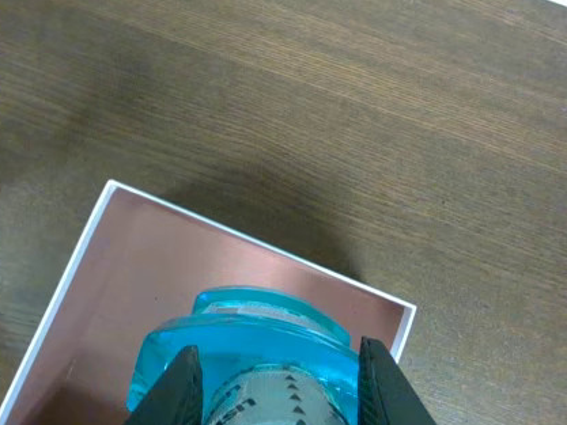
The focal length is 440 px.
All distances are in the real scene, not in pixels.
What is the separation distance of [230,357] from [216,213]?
0.240 metres

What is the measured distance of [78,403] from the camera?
0.314 metres

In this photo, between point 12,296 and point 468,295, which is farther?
point 468,295

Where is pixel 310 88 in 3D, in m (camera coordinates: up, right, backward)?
(0.102, 0.022, -0.364)

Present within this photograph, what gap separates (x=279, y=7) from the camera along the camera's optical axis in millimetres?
370

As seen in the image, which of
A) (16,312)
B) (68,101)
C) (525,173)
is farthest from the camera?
(525,173)

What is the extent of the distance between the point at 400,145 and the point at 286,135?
0.094 meters

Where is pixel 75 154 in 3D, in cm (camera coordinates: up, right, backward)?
(4.6, -16.5, -33.9)

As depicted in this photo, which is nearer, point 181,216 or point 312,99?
point 181,216

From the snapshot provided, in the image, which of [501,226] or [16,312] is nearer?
[16,312]

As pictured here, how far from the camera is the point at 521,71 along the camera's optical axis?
0.383m

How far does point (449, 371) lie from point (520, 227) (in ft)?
0.422

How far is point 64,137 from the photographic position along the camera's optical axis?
1.115 feet

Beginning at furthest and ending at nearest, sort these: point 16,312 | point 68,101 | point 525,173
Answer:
point 525,173 > point 68,101 > point 16,312

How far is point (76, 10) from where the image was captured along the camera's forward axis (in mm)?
354

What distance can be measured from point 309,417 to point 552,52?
1.385 ft

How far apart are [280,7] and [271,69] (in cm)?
5.7

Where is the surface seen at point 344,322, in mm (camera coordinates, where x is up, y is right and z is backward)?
(-84, 46, -341)

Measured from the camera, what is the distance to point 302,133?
35.8 centimetres

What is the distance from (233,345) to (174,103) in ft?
0.917

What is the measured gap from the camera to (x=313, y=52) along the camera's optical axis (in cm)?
36.8

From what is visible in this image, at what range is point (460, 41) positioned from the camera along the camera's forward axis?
382 mm

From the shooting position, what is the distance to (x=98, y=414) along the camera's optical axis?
12.39 inches
